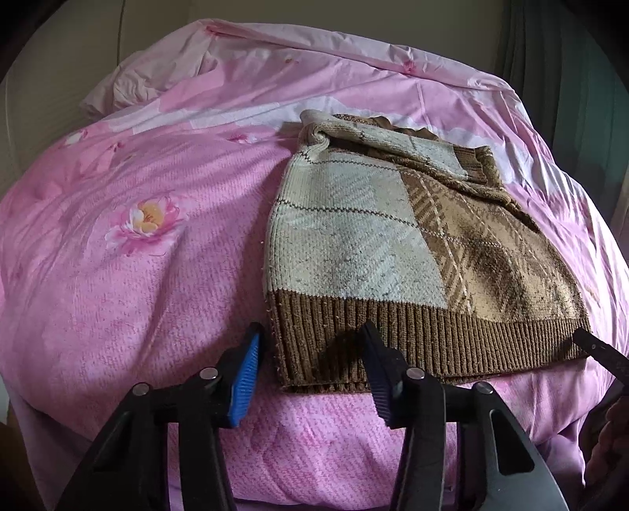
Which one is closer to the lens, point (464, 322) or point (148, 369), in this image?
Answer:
point (148, 369)
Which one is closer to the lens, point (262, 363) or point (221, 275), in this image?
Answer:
point (262, 363)
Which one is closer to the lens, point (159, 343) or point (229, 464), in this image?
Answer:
point (229, 464)
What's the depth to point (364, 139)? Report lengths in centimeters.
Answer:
26.4 cm
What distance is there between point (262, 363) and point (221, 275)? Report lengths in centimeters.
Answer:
6.1 cm
